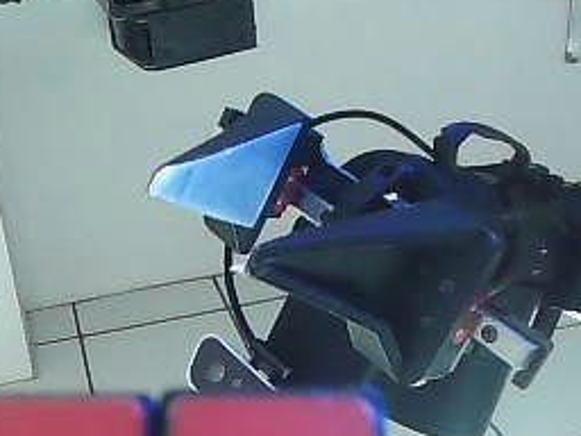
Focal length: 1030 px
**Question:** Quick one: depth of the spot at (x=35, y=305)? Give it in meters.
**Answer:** 3.92m

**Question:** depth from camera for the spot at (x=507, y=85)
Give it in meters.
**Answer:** 4.02m

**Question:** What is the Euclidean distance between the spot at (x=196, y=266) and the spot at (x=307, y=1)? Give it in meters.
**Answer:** 1.08m

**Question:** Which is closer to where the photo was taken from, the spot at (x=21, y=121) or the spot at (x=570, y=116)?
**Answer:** The spot at (x=21, y=121)

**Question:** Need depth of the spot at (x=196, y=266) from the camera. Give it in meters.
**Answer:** 4.03m

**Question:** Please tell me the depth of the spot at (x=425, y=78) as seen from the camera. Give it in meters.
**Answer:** 3.91m

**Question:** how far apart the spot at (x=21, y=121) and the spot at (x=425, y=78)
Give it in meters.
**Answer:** 1.47m

